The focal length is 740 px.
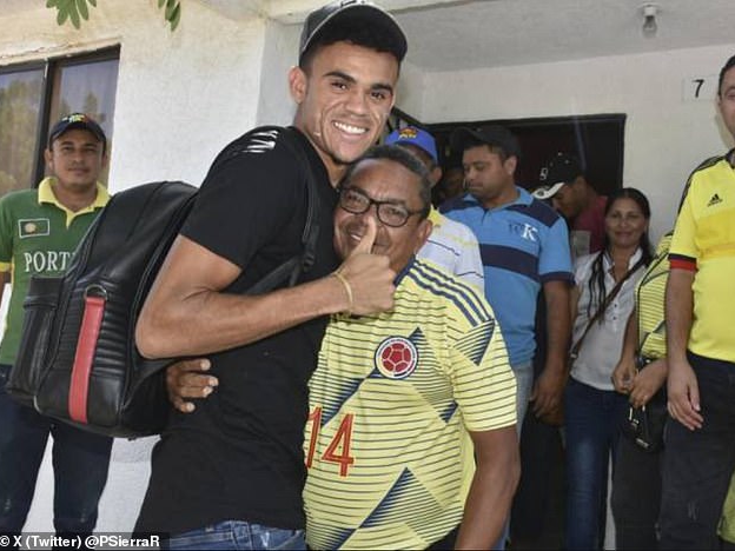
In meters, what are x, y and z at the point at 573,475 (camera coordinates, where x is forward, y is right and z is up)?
(4.17, 1.16, -1.13)

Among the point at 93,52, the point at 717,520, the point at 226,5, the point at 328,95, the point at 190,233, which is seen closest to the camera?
the point at 190,233

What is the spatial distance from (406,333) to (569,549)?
2845 mm

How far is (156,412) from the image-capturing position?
164 cm

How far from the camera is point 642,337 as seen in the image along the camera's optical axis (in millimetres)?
3465

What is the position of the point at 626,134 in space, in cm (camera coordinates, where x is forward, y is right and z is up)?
(516, 180, 98)

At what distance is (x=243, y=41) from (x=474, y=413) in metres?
3.04

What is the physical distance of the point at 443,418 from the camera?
1.83m

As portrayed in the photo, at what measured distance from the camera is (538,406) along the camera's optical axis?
13.6 feet

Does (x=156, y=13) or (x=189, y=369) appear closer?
(x=189, y=369)

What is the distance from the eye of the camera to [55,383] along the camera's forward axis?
1.60m

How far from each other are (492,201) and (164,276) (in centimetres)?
286

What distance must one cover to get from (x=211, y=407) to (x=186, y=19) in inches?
136

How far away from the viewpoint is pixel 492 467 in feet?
5.65

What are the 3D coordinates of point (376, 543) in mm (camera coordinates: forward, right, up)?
(1779, 21, -646)

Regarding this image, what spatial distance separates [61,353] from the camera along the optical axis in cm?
162

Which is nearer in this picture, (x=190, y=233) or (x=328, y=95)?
(x=190, y=233)

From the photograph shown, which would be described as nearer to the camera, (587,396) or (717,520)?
(717,520)

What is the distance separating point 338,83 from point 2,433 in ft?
9.03

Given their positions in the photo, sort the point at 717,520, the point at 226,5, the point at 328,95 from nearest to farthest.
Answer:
the point at 328,95 → the point at 717,520 → the point at 226,5

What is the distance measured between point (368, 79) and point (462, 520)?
107 centimetres

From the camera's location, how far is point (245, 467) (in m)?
1.47

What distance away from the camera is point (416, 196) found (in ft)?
6.29
